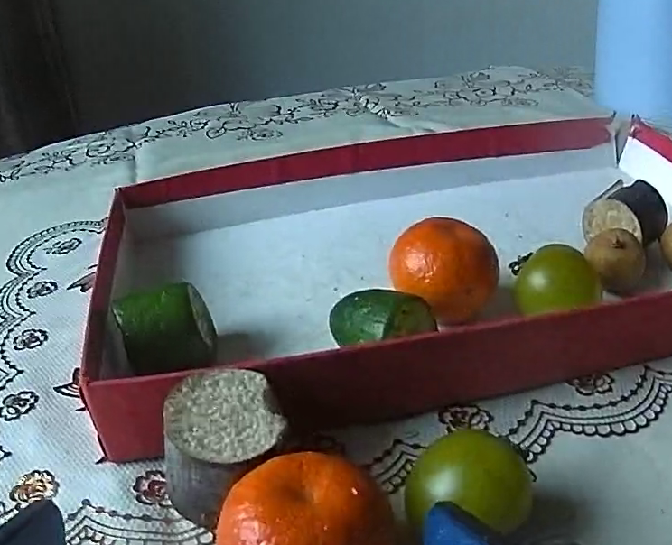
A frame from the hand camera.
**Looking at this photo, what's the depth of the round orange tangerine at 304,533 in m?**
0.15 metres

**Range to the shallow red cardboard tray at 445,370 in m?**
0.21 metres

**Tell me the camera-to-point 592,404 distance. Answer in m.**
0.22 metres

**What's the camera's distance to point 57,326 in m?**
0.29 metres

